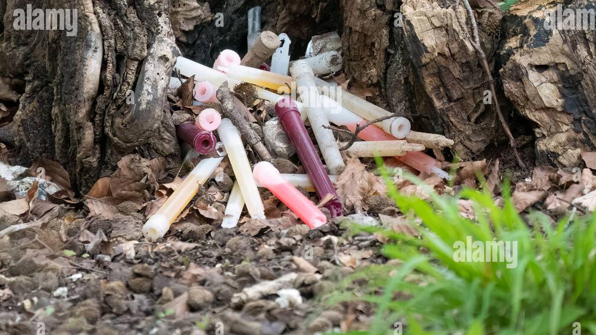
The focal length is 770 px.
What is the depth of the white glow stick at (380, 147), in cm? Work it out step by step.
Edge pixels: (345, 150), (424, 147)
Actual size ≈ 37.0 cm
Size in the image = √((424 - 345)² + (150 - 147)²) = 79 px
Depth = focal length × actual size / size in the image = 770 × 37.0 / 79 = 360.6 cm
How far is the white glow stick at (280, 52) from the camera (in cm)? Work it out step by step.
Edge pixels: (285, 33), (277, 73)
Actual size ≈ 22.4 cm
Size in the image = √((285 - 277)² + (73 - 33)²) = 41 px
Depth = focal length × actual size / size in the image = 770 × 22.4 / 41 = 420.7 cm
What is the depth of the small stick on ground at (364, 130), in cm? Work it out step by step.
Edge pixels: (324, 127), (396, 115)
Actual size ≈ 33.7 cm
Size in the image = √((396 - 324)² + (127 - 115)²) = 73 px
Depth = focal length × actual size / size in the image = 770 × 33.7 / 73 = 355.5 cm
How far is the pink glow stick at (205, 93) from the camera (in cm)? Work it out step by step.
Edge pixels: (193, 92), (216, 92)
Actual size ≈ 11.5 cm
Size in the image = 216 - 193 = 23 px
Depth = focal length × actual size / size in the image = 770 × 11.5 / 23 = 385.0 cm
